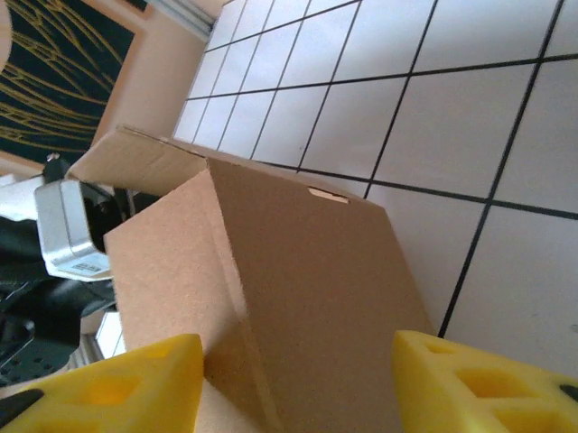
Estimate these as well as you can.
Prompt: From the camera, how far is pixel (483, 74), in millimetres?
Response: ~260 millimetres

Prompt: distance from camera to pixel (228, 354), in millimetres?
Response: ~97 millimetres

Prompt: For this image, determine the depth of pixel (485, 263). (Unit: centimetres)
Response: ~22.4 centimetres

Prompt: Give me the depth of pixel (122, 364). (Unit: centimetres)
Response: ~7.4 centimetres

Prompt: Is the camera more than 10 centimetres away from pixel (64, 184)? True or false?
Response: true

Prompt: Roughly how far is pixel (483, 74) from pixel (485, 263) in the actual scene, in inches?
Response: ~5.6 inches

